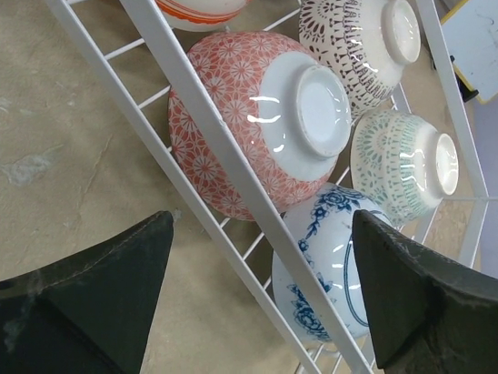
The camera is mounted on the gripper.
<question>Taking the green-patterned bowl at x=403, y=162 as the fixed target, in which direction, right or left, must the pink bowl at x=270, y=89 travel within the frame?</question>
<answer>right</answer>
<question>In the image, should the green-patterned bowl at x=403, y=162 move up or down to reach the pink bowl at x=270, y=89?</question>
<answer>up</answer>
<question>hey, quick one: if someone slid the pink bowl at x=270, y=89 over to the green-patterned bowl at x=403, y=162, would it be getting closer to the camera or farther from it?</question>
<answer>farther</answer>
